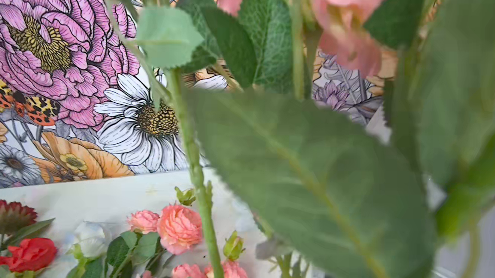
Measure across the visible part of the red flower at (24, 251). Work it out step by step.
Real size ≈ 5.1 cm
Edge pixels: (23, 240), (28, 270)
Size in pixels = √((28 - 23)² + (270 - 240)²) = 30 px
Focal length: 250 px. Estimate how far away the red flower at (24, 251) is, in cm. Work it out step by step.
Depth = focal length × real size / size in pixels = 250 × 5.1 / 30 = 42.5 cm
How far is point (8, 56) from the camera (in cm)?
46.0
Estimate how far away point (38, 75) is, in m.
0.481
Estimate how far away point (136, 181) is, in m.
0.600
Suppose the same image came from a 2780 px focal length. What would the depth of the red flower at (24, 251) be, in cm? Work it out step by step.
Depth = focal length × real size / size in pixels = 2780 × 5.1 / 30 = 472.6 cm
